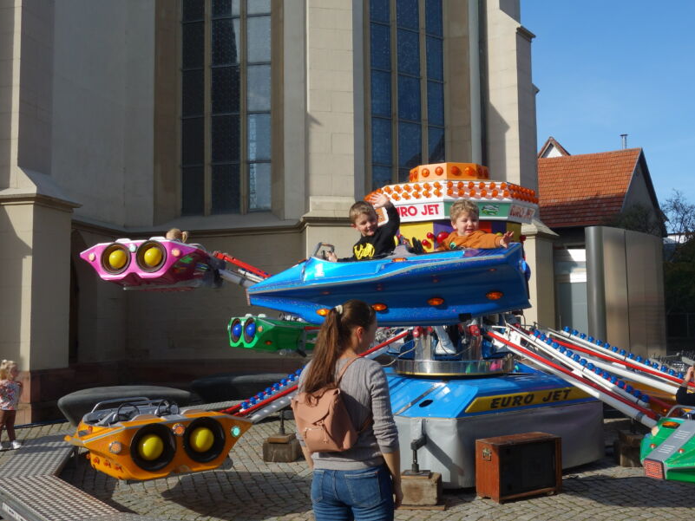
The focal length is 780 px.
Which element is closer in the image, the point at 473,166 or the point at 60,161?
the point at 473,166

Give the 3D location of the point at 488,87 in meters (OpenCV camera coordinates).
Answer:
(3.35, -4.11, 18.37)

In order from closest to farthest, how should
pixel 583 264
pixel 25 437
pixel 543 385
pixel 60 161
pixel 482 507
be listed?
pixel 482 507 → pixel 543 385 → pixel 25 437 → pixel 60 161 → pixel 583 264

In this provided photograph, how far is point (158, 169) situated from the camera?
17.2m

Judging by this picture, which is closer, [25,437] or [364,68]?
[25,437]

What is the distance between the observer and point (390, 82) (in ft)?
57.4

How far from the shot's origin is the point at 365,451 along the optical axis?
141 inches

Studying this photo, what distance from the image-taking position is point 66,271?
514 inches

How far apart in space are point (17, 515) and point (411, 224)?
6.51m

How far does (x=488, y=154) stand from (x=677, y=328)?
14.5 m

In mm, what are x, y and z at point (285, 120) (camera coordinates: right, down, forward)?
(-1296, -2926, 16426)

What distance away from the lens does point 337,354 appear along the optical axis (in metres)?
3.67

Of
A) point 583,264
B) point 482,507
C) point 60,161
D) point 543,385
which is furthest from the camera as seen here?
point 583,264

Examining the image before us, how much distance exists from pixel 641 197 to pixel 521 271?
2870 cm

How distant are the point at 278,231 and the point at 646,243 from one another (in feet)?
28.7

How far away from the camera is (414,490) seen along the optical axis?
6694 mm

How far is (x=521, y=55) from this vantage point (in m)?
18.3

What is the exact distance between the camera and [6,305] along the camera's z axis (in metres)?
12.4

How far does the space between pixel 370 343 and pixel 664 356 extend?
15476 millimetres

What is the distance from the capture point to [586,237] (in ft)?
55.5

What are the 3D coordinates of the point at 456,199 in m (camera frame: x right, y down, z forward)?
(1.52, -0.84, 10.71)

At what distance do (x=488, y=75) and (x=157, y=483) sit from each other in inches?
528

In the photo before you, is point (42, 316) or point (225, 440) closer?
point (225, 440)
